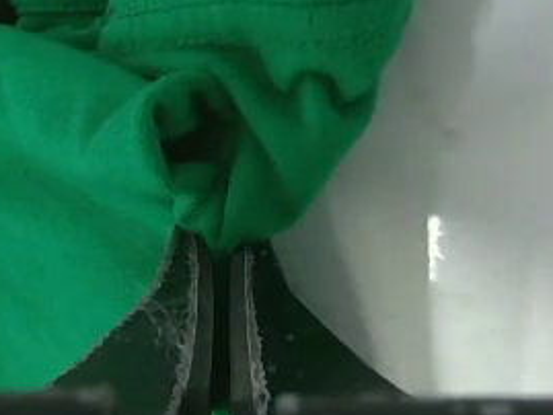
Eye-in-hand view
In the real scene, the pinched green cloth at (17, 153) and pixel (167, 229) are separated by 44 millimetres, point to point.
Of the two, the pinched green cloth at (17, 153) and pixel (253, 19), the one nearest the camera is pixel (253, 19).
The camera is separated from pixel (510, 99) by 135 millimetres.
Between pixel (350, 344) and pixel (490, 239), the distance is 44 millimetres.
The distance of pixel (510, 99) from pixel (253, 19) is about 45 millimetres.
